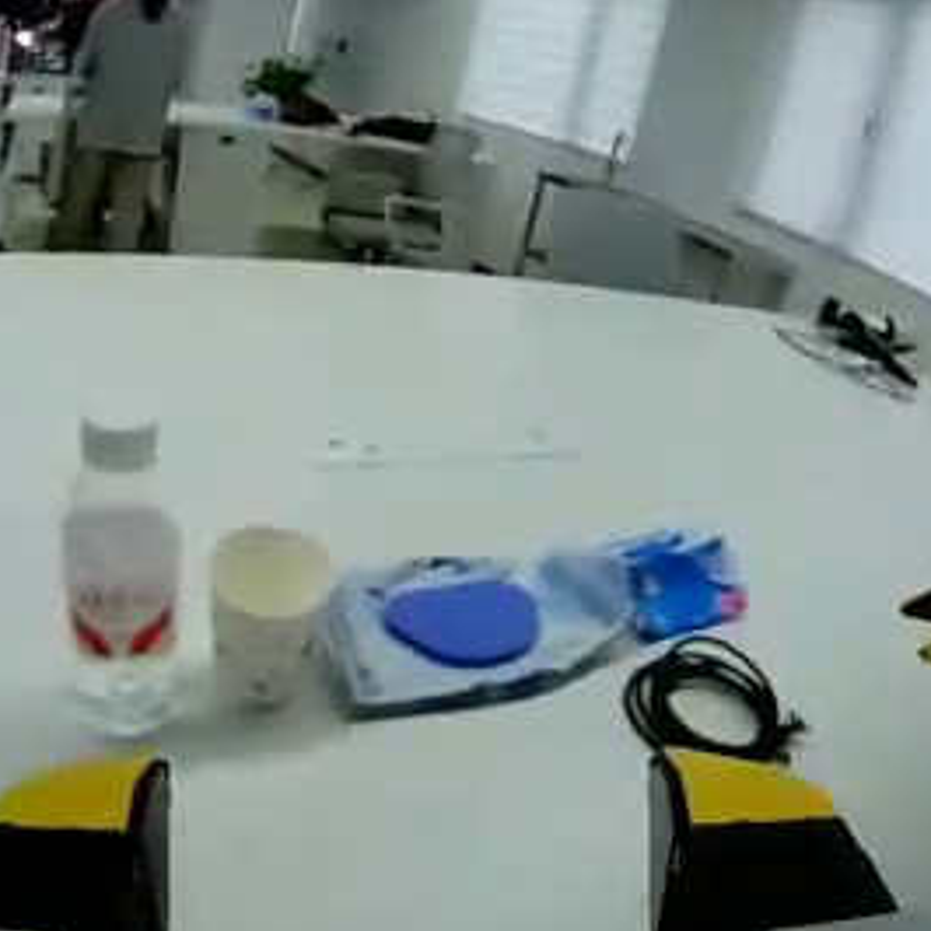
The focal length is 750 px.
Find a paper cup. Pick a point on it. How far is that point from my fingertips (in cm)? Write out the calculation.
Where the fingertips would meet: pixel (394, 728), depth ≈ 12.4 cm
Paper cup: pixel (271, 575), depth ≈ 37.7 cm
Ahead = object depth - fingertip depth = 37.7 - 12.4 = 25.3 cm
Right of the fingertips ≈ -6.9 cm
Down from the fingertips ≈ 1.9 cm
Distance = √(ahead² + right² + down²) = √(25.3² + (-6.9)² + 1.9²) = 26.3 cm
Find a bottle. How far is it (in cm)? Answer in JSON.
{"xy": [117, 540], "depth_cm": 29.2}
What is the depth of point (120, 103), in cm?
237.8
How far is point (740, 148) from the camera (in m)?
2.846
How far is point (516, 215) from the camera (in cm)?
377.4
